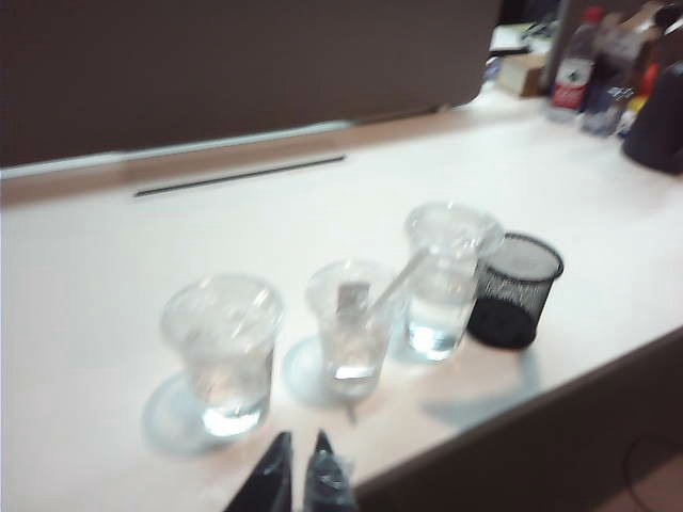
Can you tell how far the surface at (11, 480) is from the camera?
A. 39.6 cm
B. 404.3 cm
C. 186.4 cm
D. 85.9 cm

A. 39.6 cm

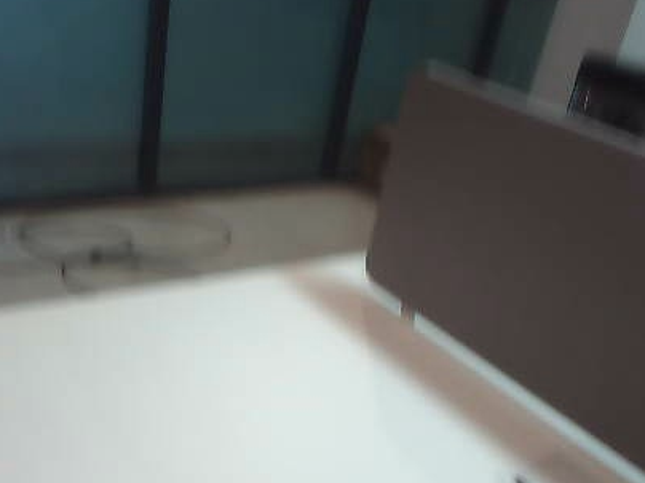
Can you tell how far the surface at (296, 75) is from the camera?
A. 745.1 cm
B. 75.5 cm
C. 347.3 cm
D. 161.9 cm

C. 347.3 cm

